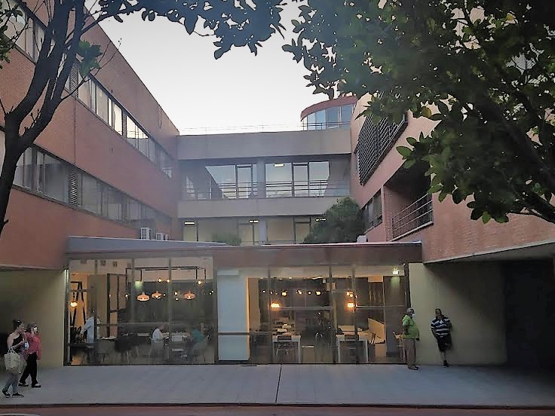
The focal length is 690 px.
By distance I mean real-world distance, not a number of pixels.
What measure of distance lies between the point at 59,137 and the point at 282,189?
67.2 feet

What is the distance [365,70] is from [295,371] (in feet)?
48.7

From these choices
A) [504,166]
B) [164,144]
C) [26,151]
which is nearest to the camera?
[504,166]

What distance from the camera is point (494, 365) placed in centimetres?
2081

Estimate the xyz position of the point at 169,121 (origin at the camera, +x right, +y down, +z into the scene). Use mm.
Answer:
(-6137, -4893, 38733)

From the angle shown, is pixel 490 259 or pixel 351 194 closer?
pixel 490 259

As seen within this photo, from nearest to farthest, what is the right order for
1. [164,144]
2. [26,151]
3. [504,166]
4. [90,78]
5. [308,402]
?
[504,166] < [308,402] < [26,151] < [90,78] < [164,144]

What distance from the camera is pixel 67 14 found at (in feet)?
15.1

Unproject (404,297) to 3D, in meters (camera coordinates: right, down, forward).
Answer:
(3.85, 2.72, 21.55)

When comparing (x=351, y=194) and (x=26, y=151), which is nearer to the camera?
(x=26, y=151)

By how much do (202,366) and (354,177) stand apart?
2027cm

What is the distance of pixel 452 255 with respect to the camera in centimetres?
1799

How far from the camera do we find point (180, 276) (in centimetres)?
2183

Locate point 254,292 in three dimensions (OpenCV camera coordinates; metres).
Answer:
(-0.73, 2.62, 21.64)

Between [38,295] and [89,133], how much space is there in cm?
606

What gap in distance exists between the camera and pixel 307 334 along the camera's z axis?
71.0 feet

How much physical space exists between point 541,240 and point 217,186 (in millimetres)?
29460

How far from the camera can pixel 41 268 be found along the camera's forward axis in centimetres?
2028

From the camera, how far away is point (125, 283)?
21.7 m

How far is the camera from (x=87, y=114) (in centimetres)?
2376

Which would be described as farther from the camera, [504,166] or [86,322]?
[86,322]

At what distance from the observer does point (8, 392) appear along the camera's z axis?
1574 cm

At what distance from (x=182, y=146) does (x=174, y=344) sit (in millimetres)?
20736
